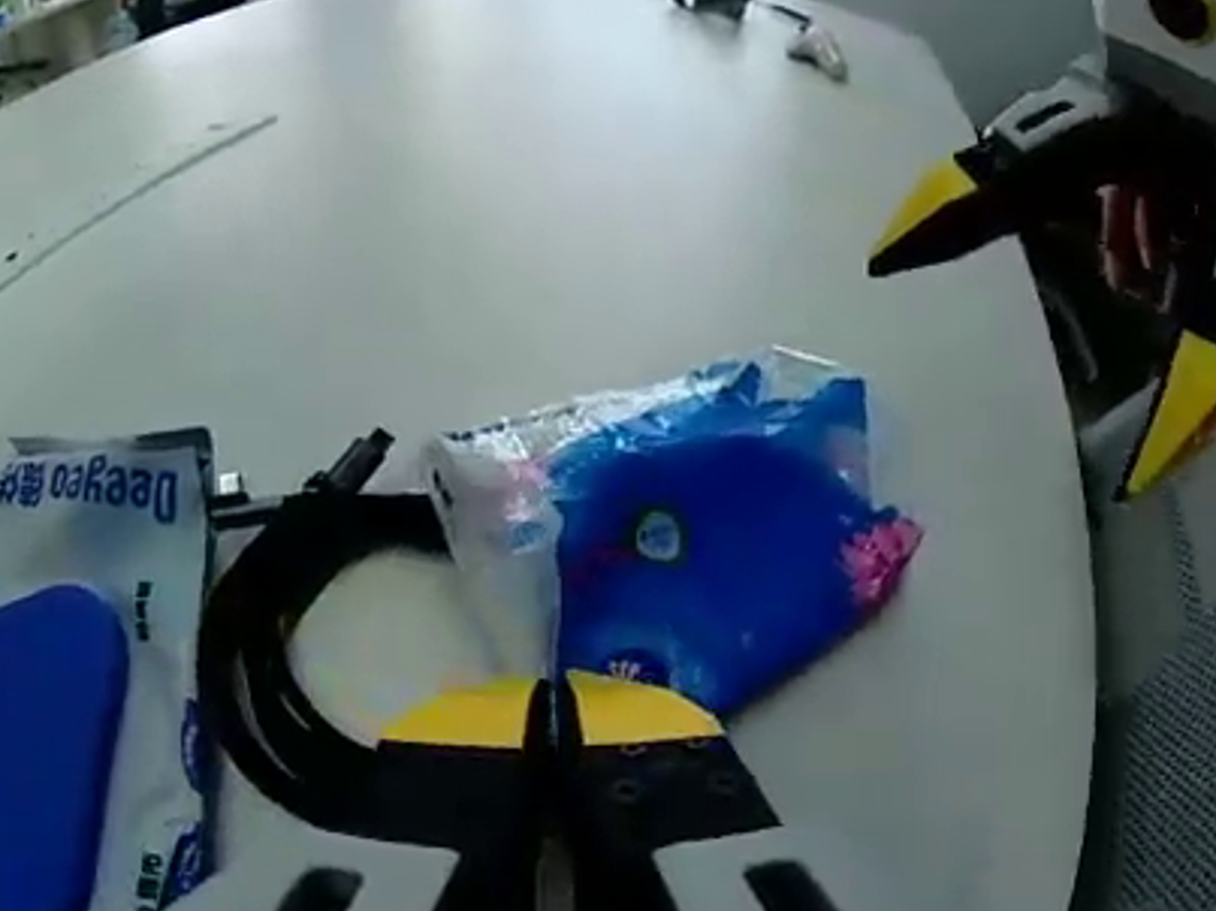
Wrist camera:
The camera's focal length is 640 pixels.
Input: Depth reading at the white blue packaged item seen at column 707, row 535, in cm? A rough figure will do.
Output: 15
